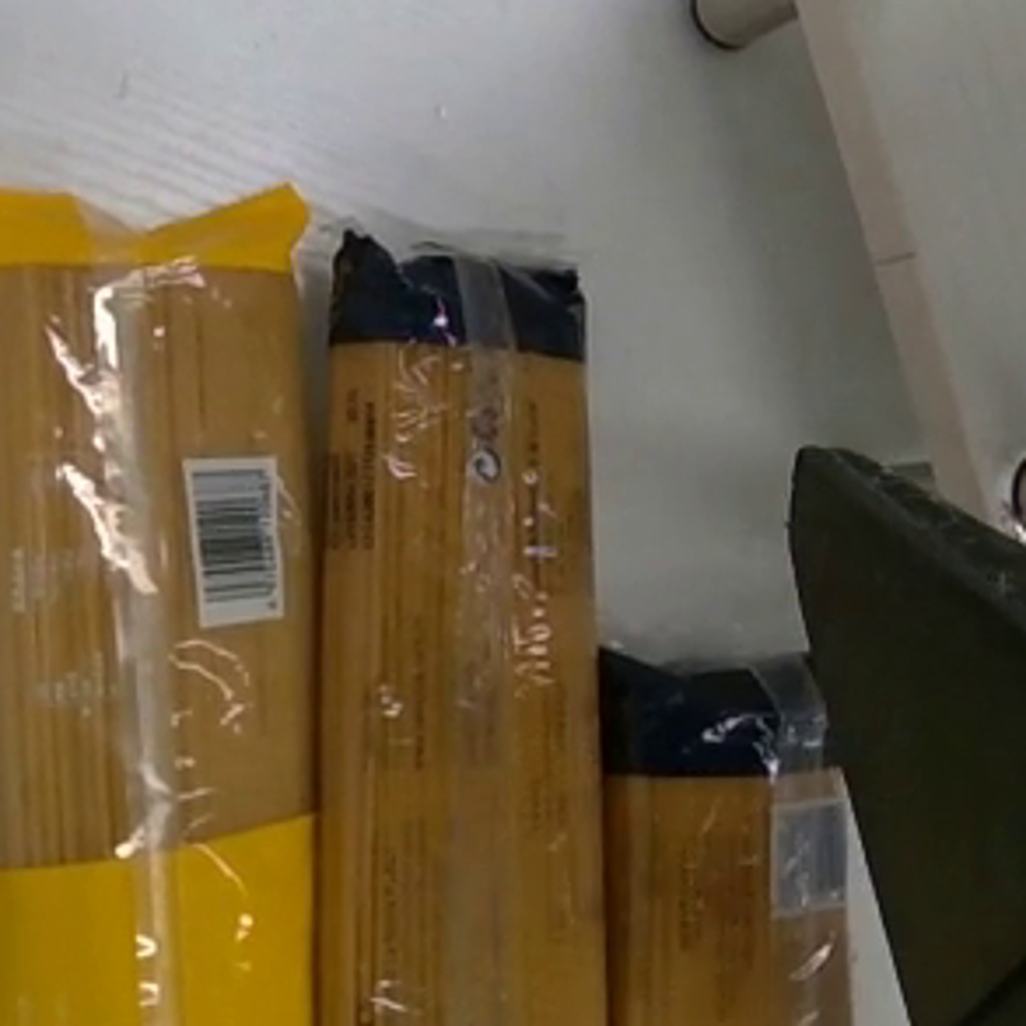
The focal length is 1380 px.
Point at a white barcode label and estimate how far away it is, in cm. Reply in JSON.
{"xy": [232, 491], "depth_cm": 31.6}
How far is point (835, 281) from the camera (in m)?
0.428
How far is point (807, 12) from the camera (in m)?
0.364
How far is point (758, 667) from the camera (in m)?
0.372
